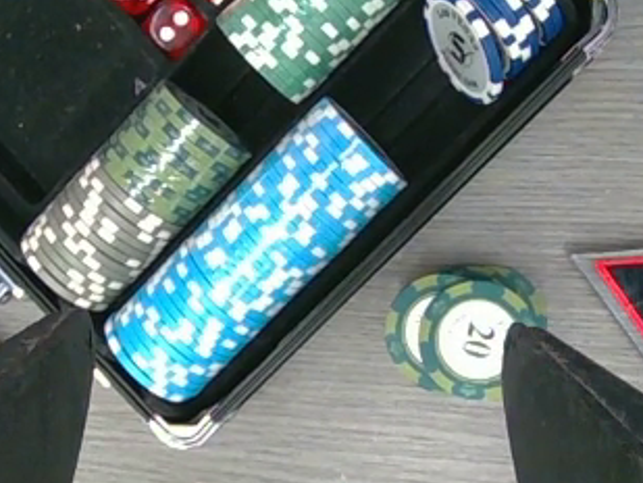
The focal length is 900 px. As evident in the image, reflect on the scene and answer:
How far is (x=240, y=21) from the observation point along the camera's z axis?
0.936 ft

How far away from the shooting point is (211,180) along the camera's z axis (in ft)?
0.98

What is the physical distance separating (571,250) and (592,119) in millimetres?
46

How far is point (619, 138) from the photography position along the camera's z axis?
310 mm

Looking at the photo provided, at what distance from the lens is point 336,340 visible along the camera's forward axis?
1.091 feet

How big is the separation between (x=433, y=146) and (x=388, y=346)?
0.07m

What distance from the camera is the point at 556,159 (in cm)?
31.4

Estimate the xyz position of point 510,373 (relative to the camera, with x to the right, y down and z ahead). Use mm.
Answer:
(30, 21, 142)

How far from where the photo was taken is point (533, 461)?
128 millimetres

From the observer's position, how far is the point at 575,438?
0.11m

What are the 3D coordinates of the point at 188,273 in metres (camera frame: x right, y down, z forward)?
(-0.044, 0.010, 0.294)

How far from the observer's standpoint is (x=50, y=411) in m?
0.13

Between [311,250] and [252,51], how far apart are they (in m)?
0.07

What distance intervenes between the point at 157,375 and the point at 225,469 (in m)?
0.07

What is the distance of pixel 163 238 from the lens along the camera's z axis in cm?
30.5

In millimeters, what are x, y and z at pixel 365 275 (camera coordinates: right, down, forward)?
(14, 11, 302)

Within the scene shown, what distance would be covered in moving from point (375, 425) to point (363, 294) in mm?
49
